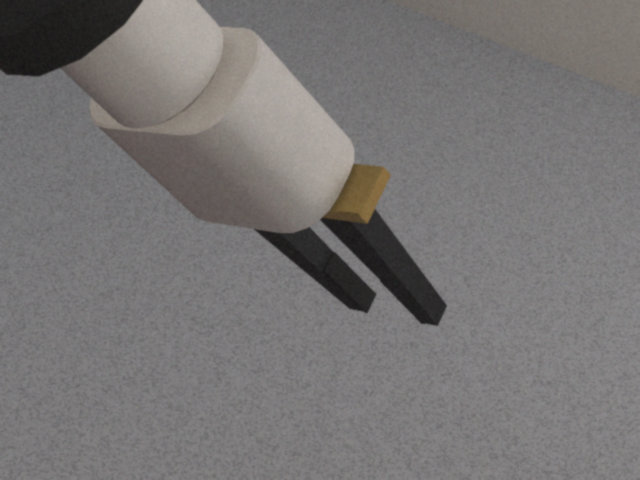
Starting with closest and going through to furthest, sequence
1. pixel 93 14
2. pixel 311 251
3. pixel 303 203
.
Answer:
1. pixel 93 14
2. pixel 303 203
3. pixel 311 251

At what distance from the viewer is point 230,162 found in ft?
1.473

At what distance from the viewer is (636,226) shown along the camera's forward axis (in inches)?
109.59

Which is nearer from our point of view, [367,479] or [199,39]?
[199,39]

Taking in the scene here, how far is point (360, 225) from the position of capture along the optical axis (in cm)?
49.2

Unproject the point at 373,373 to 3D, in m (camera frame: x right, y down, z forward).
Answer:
(0.088, 0.220, 2.361)

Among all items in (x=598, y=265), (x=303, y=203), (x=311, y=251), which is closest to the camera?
(x=303, y=203)

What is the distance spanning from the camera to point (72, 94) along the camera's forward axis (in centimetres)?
316.3

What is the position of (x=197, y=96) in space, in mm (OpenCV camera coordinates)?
(-38, -44, 442)

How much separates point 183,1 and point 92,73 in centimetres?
3.5

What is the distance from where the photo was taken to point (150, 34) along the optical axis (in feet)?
1.389

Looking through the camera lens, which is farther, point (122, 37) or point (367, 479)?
point (367, 479)

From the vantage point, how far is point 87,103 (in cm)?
313.0

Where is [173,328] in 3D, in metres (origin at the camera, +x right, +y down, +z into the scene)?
(-0.250, 0.151, 2.445)

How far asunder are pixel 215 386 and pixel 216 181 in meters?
1.875

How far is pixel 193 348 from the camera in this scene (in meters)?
2.400

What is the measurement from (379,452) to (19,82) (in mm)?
1433

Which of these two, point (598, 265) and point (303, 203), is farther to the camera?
point (598, 265)

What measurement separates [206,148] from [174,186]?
4.6 cm

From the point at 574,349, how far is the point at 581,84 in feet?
3.397

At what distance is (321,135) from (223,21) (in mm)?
3108

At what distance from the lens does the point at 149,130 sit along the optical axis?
451mm

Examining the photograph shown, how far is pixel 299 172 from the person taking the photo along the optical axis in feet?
1.511
